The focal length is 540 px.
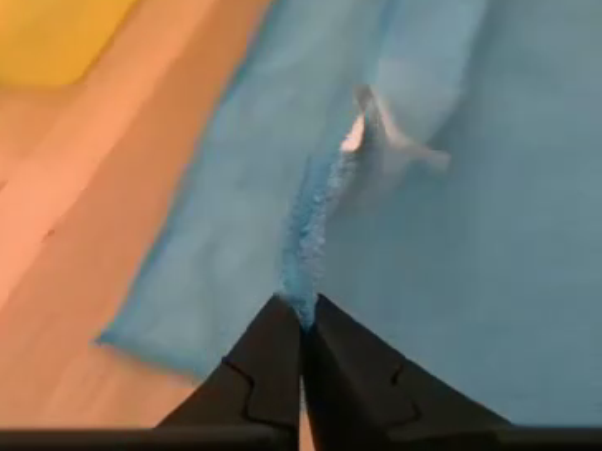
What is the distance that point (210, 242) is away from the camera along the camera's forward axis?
216 millimetres

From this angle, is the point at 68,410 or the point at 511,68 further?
the point at 511,68

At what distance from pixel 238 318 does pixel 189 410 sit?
5.36 inches

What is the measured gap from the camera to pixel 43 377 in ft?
0.650

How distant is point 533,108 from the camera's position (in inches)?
8.58

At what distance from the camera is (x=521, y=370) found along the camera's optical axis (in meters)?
0.168

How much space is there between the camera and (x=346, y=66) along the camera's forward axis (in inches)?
10.01

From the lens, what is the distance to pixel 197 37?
29.0 centimetres

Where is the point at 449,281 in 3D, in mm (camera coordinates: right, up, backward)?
(49, -19, -187)

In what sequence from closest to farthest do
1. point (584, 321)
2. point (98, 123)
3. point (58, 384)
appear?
1. point (584, 321)
2. point (58, 384)
3. point (98, 123)

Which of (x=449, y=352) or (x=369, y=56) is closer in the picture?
(x=449, y=352)

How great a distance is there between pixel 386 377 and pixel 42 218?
8.57 inches

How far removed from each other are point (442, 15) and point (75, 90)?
19.6cm

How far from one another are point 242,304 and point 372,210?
0.199 ft

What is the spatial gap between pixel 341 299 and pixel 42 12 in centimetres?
21.1

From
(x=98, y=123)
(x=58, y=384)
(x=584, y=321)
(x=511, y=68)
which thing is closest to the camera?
(x=584, y=321)

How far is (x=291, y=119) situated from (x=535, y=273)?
0.119 m

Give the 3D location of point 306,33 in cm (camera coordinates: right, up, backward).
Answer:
(0.2, 9.7, -27.2)

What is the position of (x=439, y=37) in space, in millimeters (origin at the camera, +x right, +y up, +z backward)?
(62, 85, -249)

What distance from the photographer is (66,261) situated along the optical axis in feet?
0.740

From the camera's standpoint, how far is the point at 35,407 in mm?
192

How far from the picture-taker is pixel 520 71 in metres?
0.229

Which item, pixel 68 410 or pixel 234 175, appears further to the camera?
pixel 234 175
